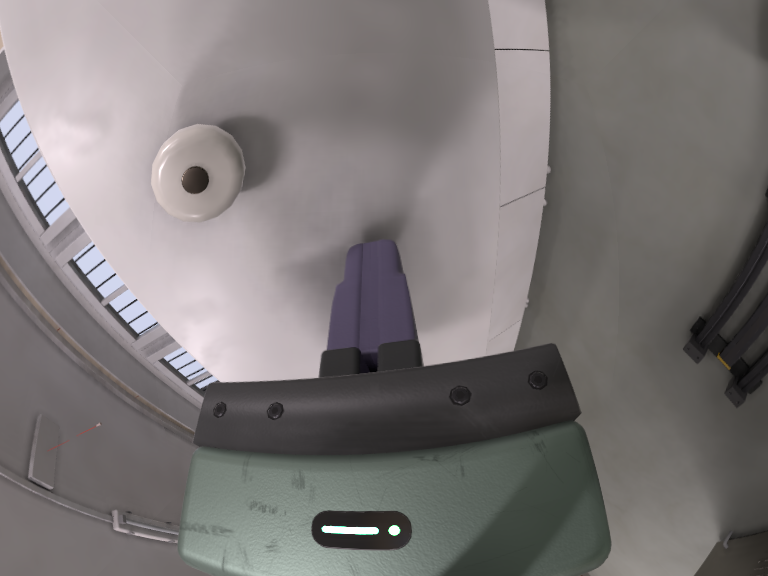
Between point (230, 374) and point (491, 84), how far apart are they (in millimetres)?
206

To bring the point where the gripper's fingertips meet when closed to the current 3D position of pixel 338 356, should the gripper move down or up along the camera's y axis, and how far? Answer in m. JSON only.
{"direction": "down", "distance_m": 0.024}

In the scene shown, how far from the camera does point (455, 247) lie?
17.1 cm

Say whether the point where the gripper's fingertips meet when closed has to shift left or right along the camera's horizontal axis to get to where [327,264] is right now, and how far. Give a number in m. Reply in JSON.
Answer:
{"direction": "left", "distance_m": 0.025}

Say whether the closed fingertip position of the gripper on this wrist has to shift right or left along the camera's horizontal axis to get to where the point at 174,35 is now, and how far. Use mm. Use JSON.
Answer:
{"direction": "left", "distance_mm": 66}

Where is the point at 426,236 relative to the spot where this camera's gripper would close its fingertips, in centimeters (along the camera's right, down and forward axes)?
(2.4, -2.2, 2.5)

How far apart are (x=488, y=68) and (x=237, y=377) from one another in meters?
0.21

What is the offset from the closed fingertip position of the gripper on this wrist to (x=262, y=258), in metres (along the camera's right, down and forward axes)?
(-0.050, -0.007, -0.010)

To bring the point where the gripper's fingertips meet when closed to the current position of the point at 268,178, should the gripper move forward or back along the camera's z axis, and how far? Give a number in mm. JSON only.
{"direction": "back", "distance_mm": 29}

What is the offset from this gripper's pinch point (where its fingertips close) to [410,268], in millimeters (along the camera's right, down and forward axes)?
(16, -5, 34)

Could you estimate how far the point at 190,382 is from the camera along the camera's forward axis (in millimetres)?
1629

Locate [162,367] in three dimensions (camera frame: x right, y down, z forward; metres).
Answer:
(-1.372, 0.493, 1.456)

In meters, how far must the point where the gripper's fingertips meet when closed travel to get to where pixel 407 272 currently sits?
0.04

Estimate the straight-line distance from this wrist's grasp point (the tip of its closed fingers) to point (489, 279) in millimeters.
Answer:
110

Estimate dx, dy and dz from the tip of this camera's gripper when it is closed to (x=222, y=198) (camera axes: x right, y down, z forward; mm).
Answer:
(-44, -20, -57)

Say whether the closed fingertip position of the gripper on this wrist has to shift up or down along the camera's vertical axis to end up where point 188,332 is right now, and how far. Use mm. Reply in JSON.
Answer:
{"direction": "down", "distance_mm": 27}

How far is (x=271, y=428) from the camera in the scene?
0.06 metres

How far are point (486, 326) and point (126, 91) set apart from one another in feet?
0.91

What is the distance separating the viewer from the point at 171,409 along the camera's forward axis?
148.9cm

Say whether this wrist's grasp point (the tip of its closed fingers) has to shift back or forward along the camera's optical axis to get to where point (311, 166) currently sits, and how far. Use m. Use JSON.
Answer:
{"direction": "back", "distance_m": 0.024}
